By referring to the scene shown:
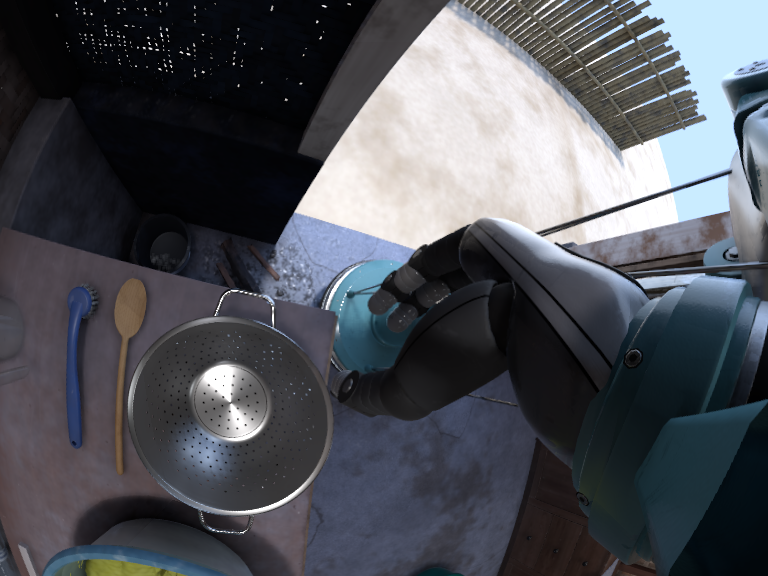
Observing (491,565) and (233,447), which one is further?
(491,565)

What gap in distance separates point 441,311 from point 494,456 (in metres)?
1.927

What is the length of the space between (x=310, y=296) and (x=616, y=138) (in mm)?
4709

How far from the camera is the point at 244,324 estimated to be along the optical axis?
1.022 ft

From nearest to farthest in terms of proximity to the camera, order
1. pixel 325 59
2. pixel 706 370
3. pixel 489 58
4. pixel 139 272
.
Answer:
pixel 706 370 → pixel 139 272 → pixel 325 59 → pixel 489 58

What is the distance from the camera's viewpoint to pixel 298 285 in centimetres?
121.5

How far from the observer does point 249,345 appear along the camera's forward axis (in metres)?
0.374

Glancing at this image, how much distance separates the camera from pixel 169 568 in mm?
182

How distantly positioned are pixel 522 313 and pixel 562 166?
9.721 ft

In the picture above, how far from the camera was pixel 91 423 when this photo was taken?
0.285 meters

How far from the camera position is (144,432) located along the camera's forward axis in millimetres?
255

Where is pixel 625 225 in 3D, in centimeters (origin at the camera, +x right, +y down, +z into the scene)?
(298.2, -77.2, 301.4)

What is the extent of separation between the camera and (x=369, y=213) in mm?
1400

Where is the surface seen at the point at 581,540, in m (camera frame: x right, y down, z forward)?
(1.187, 1.518, 1.176)

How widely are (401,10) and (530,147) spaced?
2342mm

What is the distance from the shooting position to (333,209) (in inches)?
52.02

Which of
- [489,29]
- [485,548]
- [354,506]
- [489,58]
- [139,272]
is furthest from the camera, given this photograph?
[489,29]

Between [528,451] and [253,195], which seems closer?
[253,195]

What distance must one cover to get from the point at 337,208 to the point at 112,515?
1.300 m

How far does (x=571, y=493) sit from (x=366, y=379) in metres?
2.115

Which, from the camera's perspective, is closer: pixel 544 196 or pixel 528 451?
pixel 528 451

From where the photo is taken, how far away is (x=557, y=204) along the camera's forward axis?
7.171ft

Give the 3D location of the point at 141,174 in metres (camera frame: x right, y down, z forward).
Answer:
(-0.668, -0.312, 0.642)
